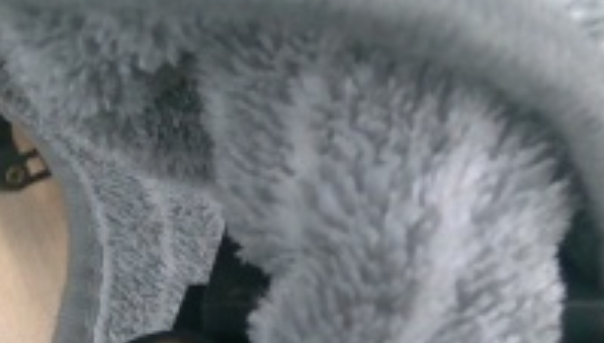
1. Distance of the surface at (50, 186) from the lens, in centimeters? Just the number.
26.4
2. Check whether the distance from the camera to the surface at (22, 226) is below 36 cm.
Yes.
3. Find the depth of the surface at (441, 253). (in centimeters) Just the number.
6.6
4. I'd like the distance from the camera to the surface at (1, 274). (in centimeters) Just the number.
25.6
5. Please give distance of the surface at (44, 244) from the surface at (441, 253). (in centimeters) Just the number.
22.5
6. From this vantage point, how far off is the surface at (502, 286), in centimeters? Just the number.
6.7
